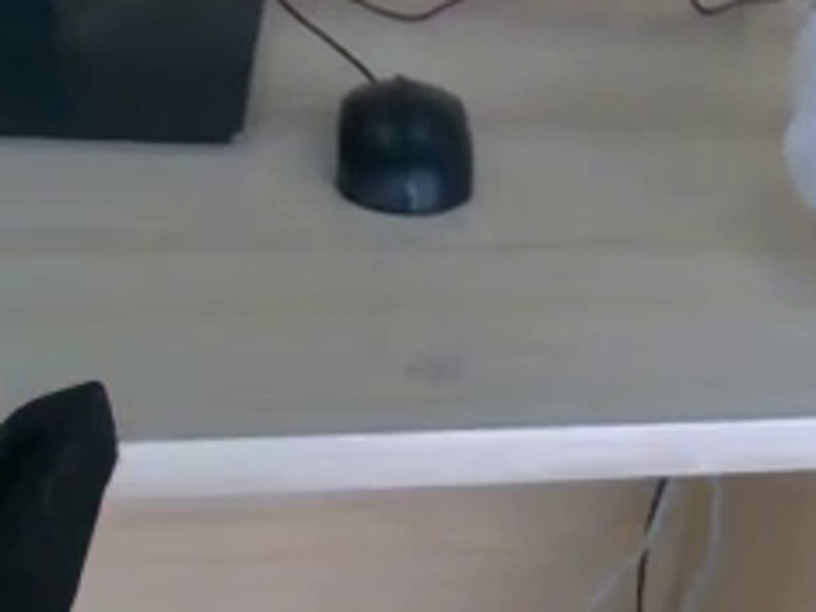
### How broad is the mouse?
The real width of the mouse is roughly 5.0 cm.

